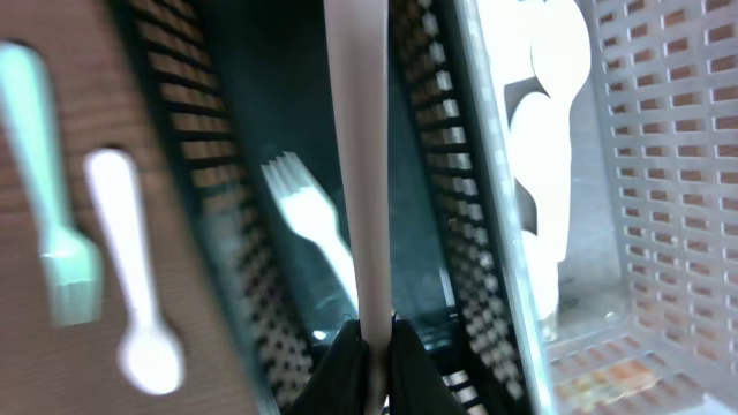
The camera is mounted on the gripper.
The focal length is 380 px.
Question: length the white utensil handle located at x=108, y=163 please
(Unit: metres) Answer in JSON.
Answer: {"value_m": 0.110}

